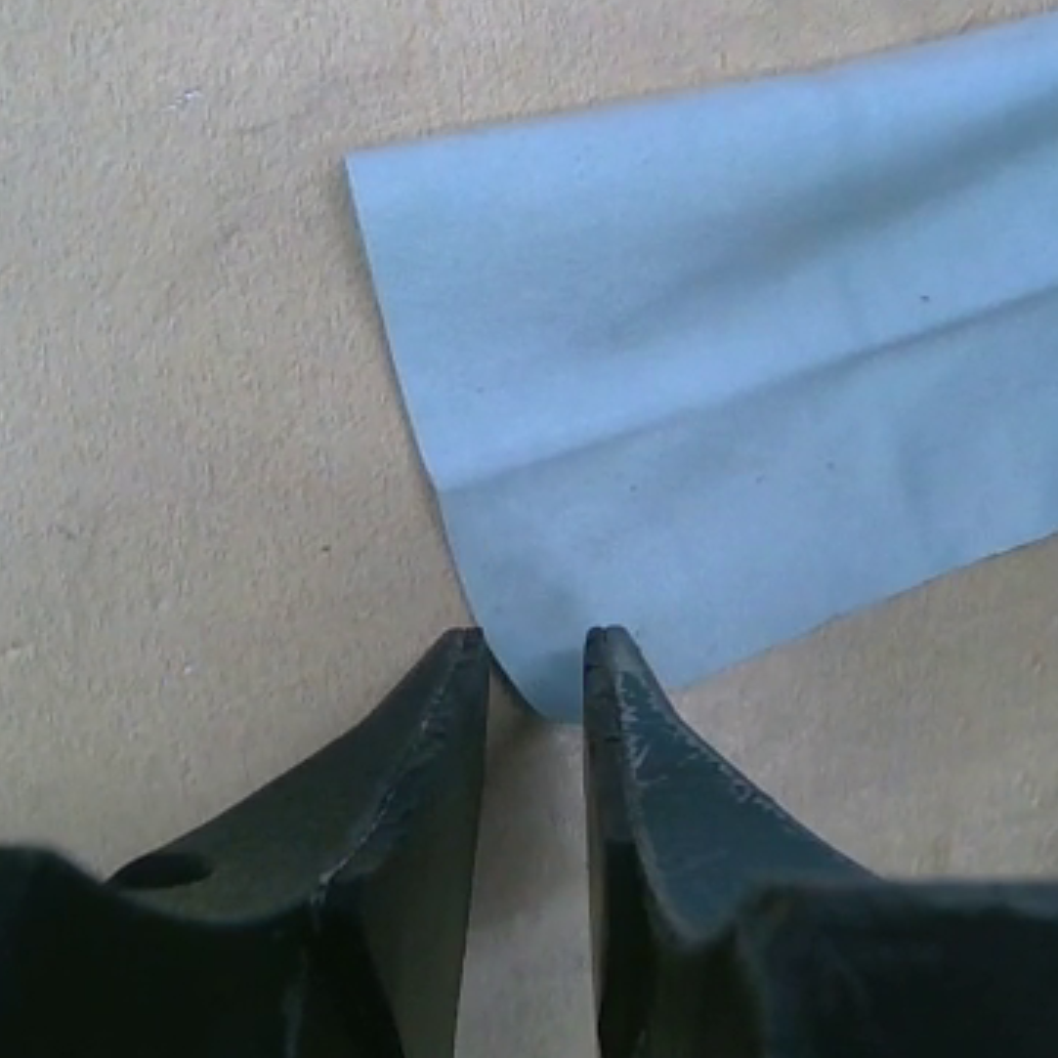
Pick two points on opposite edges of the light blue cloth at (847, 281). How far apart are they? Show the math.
Physical span: about 7.5 cm
Edges: (805, 76), (910, 584)
Span in pixels = sqrt((910 - 805)^2 + (584 - 76)^2) = 519 px
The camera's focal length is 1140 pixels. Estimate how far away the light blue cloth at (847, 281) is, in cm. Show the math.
Distance = focal length * physical span / span in pixels = 1140 * 7.5 / 519 = 16.5 cm
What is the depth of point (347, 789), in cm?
9.1
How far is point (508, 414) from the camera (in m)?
0.151
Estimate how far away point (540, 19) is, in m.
0.151
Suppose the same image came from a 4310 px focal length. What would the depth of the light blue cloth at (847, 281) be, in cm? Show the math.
Distance = focal length * physical span / span in pixels = 4310 * 7.5 / 519 = 62.3 cm
